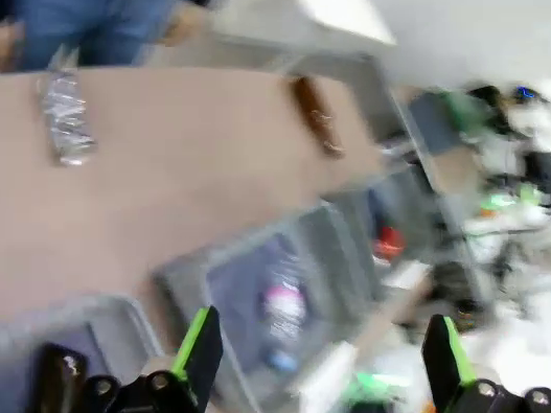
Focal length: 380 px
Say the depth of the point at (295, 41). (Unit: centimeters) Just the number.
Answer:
250.3
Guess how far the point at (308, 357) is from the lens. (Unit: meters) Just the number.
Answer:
0.565
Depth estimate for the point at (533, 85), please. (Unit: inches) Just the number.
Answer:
96.7
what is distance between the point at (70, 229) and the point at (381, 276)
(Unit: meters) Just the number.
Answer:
0.513
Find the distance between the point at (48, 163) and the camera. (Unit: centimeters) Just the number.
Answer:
42.0
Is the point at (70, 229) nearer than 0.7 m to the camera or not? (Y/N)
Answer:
Y.
